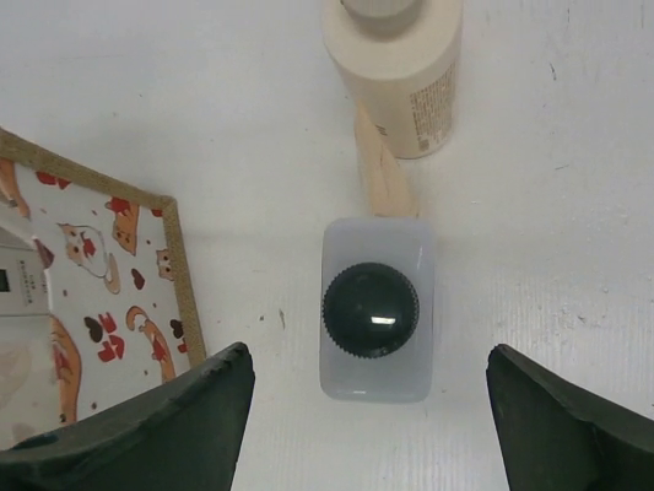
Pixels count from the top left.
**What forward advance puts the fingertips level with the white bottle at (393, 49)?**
Roughly 14.6 centimetres.

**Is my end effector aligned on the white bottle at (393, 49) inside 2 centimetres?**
Nope.

